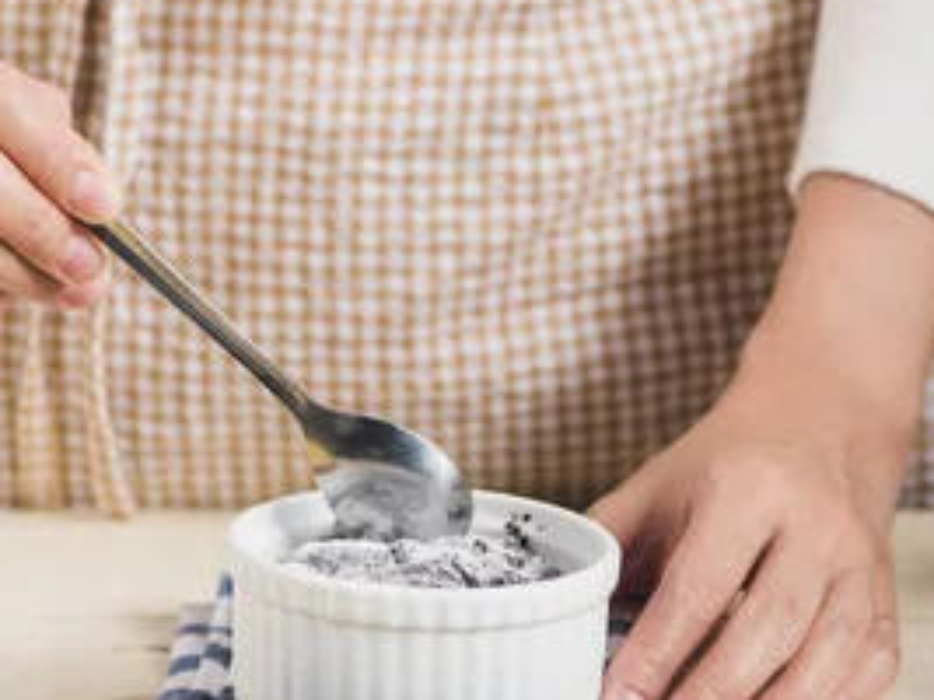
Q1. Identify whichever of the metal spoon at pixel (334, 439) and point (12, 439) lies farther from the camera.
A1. Point (12, 439).

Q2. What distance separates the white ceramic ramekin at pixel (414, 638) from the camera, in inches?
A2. About 39.4 inches.

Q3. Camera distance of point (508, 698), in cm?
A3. About 100.7 centimetres.

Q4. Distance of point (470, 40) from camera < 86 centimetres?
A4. No.

